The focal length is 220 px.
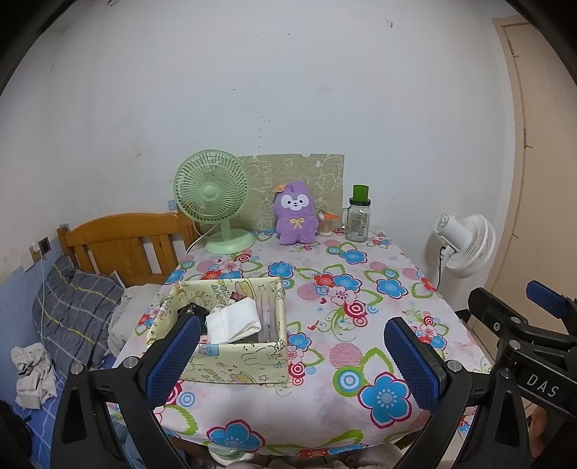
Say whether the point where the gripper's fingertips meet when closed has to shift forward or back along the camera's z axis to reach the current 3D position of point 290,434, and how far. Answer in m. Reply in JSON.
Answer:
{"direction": "forward", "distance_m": 0.089}

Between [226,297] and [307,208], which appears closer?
[226,297]

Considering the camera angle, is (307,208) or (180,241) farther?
(180,241)

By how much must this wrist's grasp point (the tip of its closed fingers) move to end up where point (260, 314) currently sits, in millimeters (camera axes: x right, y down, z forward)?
(-45, 59, 194)

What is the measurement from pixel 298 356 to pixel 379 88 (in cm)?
88.8

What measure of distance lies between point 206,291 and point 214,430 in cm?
24.3

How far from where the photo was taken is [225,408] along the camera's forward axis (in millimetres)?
250

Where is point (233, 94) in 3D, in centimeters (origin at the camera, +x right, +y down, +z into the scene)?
(-19.9, -55.0, 61.5)

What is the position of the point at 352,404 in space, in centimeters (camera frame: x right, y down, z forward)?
(8.8, 21.8, 25.3)

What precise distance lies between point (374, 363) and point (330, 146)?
692 mm

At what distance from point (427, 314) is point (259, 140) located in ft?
2.39

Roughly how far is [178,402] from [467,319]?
1.71 m

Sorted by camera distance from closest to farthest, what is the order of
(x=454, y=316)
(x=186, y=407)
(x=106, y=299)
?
(x=186, y=407) < (x=454, y=316) < (x=106, y=299)

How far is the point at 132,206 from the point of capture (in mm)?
764

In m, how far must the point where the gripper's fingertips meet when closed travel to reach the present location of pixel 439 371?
0.09

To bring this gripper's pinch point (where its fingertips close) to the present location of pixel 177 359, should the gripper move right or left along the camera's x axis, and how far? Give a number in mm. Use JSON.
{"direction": "left", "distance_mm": 50}

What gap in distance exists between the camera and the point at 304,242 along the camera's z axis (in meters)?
0.73

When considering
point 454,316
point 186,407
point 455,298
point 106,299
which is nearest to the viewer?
point 186,407

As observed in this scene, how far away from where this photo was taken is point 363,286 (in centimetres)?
51.0

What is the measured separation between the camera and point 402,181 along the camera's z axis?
2.567ft

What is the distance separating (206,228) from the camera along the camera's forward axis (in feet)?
2.73

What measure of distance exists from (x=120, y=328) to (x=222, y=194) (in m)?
0.51

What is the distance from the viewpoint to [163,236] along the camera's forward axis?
0.81 meters

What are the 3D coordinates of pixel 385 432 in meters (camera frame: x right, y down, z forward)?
(0.128, 0.242, 0.204)

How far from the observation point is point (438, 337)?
0.34m

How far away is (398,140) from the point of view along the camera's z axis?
2.320 ft

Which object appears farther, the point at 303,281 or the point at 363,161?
the point at 363,161
